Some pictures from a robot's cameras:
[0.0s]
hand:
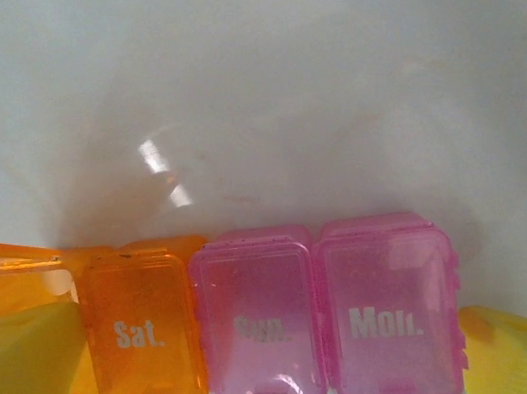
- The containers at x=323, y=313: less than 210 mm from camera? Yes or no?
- Yes
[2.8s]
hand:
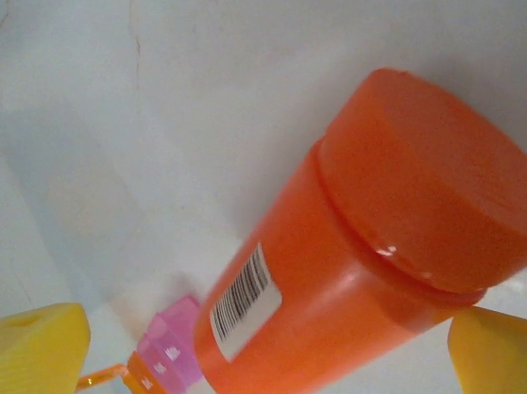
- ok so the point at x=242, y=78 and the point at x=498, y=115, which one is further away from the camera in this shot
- The point at x=242, y=78
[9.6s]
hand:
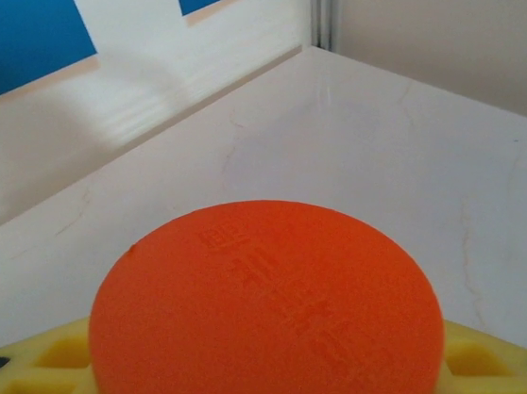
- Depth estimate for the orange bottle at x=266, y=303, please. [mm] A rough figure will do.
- 63 mm
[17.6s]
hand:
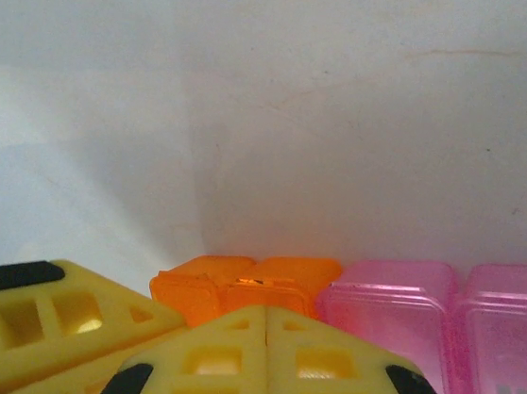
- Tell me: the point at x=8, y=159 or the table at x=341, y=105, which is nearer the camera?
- The table at x=341, y=105
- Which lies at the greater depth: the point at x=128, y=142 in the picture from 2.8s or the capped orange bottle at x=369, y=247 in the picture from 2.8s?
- The point at x=128, y=142 in the picture from 2.8s
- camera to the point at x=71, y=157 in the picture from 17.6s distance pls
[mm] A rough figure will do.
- 166 mm
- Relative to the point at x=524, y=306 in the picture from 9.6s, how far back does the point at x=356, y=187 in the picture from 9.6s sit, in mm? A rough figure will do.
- 112 mm
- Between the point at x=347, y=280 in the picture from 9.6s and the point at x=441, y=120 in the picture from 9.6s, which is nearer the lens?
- The point at x=347, y=280 in the picture from 9.6s
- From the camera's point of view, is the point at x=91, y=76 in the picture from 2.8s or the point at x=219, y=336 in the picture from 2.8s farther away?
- The point at x=91, y=76 in the picture from 2.8s
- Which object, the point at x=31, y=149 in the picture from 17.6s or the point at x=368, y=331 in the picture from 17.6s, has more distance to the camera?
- The point at x=31, y=149 in the picture from 17.6s
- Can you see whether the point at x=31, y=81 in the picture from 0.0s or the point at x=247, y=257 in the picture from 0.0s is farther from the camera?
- The point at x=31, y=81 in the picture from 0.0s
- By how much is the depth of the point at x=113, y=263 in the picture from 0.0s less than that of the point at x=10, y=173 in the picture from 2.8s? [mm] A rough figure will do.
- 226 mm
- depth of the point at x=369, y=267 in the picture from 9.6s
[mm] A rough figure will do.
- 69 mm
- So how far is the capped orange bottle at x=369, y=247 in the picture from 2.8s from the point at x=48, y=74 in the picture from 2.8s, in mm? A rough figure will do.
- 224 mm
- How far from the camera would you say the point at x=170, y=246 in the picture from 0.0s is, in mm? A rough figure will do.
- 92 mm
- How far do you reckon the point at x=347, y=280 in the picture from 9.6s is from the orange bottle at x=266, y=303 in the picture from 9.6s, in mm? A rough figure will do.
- 15 mm
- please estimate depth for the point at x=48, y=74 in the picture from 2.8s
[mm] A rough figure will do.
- 218 mm
